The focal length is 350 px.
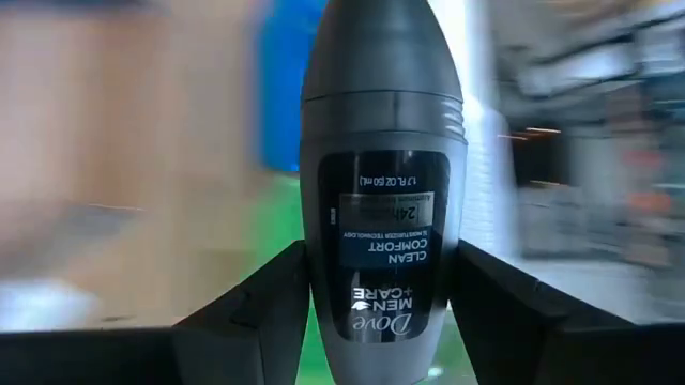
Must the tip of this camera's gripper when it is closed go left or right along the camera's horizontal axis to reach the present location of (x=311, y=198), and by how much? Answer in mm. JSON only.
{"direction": "left", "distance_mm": 20}

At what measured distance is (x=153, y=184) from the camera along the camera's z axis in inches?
8.38

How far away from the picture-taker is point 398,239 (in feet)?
0.279

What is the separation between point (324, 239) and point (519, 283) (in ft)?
0.150

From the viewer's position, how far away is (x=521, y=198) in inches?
106.08

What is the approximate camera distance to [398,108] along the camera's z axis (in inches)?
3.15

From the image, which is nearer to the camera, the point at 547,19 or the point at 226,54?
the point at 226,54

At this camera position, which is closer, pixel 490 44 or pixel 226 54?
pixel 226 54

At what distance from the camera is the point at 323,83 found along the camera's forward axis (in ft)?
0.276

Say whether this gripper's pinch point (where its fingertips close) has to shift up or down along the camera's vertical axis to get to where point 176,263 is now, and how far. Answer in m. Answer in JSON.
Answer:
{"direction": "down", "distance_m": 0.027}

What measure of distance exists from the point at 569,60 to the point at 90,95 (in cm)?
335.5

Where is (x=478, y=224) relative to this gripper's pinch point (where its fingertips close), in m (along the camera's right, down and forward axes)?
(0.131, 0.016, 0.269)

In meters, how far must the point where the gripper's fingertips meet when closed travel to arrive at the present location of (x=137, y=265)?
0.165

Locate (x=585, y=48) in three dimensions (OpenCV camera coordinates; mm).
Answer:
(1869, -1134, 2714)

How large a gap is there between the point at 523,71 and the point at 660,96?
0.938 meters

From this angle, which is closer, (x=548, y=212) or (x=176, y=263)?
(x=176, y=263)

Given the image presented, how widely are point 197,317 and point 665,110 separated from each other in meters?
3.308

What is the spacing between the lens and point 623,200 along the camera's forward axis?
249.2cm

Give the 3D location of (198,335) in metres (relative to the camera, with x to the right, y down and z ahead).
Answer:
(-0.017, 0.016, 0.040)

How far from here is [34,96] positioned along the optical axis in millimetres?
176

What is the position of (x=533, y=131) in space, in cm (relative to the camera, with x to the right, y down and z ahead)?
(143.5, -47.6, 269.0)

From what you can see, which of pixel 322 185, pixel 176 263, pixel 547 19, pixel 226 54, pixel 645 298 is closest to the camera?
pixel 322 185

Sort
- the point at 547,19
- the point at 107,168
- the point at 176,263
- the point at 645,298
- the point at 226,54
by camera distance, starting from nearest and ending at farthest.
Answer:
the point at 107,168 < the point at 176,263 < the point at 226,54 < the point at 645,298 < the point at 547,19

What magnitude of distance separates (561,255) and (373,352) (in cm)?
292.3

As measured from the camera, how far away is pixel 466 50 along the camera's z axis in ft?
1.300

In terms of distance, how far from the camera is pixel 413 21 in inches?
3.21

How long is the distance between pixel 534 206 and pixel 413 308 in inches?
114.75
